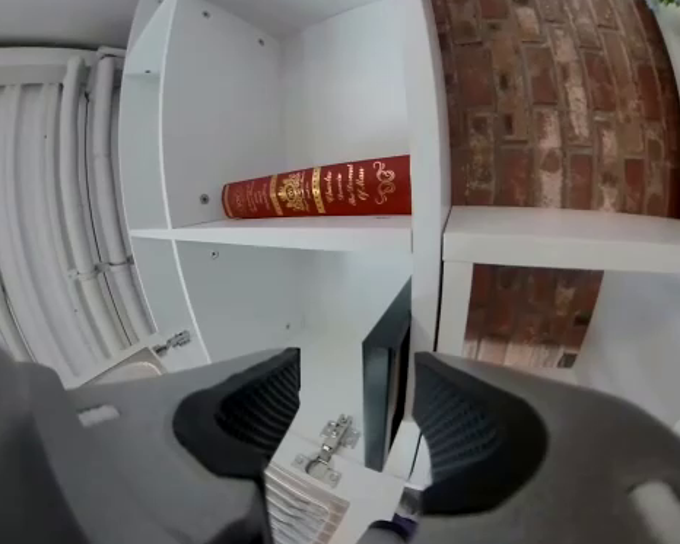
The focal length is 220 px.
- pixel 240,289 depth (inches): 15.0
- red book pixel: 315,191
